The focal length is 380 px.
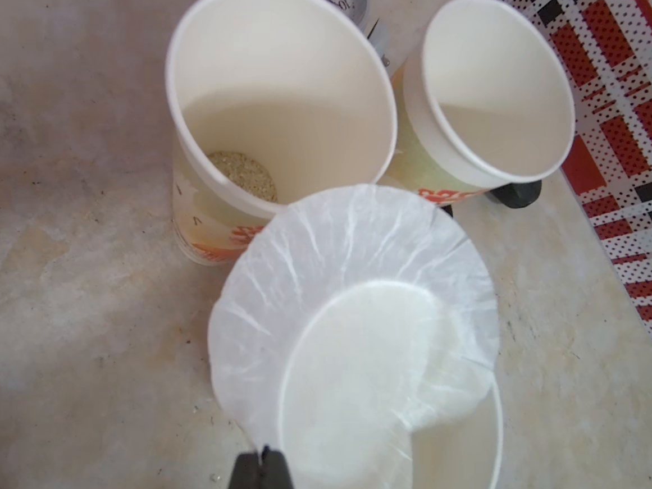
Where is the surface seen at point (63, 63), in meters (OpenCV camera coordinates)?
(-0.199, -0.129, 0.260)

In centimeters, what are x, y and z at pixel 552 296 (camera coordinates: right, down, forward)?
(22.8, 5.2, 44.2)

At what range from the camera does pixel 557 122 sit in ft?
0.706

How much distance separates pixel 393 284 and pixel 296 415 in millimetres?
51

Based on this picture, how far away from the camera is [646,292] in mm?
558

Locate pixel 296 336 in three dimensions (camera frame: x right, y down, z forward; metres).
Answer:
(-0.010, 0.027, 0.117)

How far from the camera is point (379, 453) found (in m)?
0.131

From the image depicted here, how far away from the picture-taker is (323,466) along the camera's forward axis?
12.0 cm

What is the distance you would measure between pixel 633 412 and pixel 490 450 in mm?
415

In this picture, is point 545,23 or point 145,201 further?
point 545,23

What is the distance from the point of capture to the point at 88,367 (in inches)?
8.91

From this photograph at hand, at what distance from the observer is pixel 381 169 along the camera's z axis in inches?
5.97

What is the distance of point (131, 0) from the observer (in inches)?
11.72

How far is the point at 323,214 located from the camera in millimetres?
118

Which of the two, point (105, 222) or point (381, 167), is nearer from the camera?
point (381, 167)

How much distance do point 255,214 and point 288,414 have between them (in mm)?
66

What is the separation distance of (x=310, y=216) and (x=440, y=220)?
0.044 metres

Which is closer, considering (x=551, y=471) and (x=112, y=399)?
(x=112, y=399)

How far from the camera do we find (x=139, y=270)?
0.255m

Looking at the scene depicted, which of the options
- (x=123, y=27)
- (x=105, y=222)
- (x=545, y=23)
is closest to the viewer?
(x=105, y=222)

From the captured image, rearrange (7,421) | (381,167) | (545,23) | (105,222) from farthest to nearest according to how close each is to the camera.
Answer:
(545,23), (105,222), (7,421), (381,167)

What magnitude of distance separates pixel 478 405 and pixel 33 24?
363 mm

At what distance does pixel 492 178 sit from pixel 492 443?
0.102m
